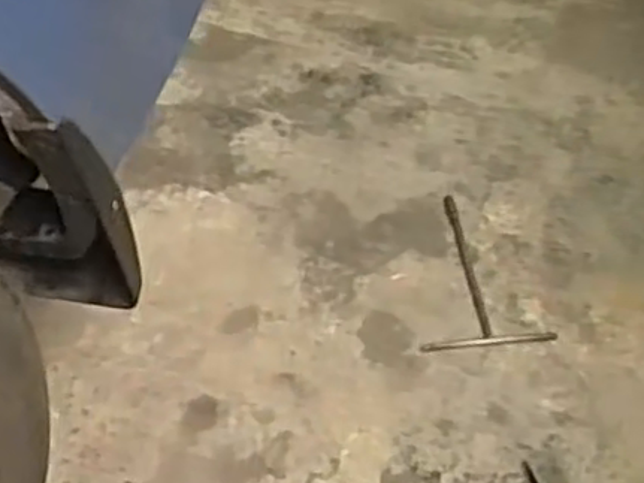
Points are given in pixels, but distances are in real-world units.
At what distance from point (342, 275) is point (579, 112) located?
58.2cm

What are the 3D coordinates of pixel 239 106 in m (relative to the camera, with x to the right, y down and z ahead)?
(-0.147, -0.244, 1.709)

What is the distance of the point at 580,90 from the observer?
1.72 meters

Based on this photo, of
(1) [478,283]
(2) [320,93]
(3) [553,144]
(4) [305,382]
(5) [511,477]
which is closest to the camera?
(5) [511,477]

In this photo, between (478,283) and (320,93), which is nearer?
(478,283)

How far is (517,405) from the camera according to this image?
117.8 centimetres

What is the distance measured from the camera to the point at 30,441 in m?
0.85

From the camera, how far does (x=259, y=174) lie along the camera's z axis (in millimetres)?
1570

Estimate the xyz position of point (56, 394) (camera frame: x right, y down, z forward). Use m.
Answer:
(-0.347, 0.201, 1.223)

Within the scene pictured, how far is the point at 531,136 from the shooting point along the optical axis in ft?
5.21

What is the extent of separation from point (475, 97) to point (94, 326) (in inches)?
32.29

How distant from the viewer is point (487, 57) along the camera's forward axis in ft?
5.93

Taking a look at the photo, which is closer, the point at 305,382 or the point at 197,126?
the point at 305,382

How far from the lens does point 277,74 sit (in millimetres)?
1786

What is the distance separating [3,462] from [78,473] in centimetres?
30.1

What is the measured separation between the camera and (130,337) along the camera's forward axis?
129.5 centimetres

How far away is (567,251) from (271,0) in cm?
92.1

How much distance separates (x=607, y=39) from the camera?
1.82 metres

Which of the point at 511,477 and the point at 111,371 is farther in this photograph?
the point at 111,371

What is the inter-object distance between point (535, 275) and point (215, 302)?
1.596ft

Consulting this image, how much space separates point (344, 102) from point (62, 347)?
709 mm

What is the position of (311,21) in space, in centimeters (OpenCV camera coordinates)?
(-1.8, -44.9, 191.8)

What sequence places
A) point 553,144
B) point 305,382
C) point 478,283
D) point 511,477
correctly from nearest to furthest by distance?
point 511,477
point 305,382
point 478,283
point 553,144
